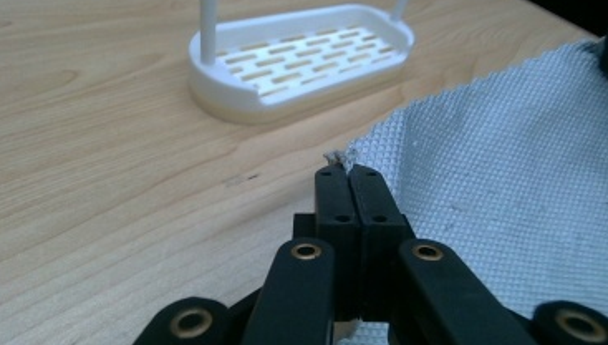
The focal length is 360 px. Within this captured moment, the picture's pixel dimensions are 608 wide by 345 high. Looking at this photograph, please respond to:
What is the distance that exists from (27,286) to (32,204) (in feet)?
0.12

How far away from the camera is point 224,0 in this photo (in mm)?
300

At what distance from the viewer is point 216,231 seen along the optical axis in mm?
158

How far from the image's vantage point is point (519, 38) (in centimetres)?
36.7

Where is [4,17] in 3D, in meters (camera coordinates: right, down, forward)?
(-0.189, -0.098, 0.229)

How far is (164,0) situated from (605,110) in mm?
303

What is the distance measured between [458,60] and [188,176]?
0.25 m

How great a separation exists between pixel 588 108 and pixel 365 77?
0.13 m

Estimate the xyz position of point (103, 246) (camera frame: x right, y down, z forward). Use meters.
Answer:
(-0.080, 0.030, 0.144)

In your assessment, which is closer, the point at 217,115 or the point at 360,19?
the point at 217,115

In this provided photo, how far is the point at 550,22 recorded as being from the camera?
42.0 cm

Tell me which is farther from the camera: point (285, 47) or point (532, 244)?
point (285, 47)

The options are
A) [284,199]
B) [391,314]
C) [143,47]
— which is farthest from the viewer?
[143,47]

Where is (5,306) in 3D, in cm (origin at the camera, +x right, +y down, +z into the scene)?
(-10.3, 4.6, 12.5)

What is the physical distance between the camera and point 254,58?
227 mm

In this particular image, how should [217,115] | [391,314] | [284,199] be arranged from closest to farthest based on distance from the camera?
1. [391,314]
2. [284,199]
3. [217,115]

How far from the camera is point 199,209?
0.537ft

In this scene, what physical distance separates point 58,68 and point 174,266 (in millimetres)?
145

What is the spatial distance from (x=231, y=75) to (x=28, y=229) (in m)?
0.11

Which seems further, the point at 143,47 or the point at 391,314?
the point at 143,47

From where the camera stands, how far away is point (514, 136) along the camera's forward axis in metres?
0.18

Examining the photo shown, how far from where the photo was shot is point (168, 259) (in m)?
0.15

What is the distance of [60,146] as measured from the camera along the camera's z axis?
0.564 ft
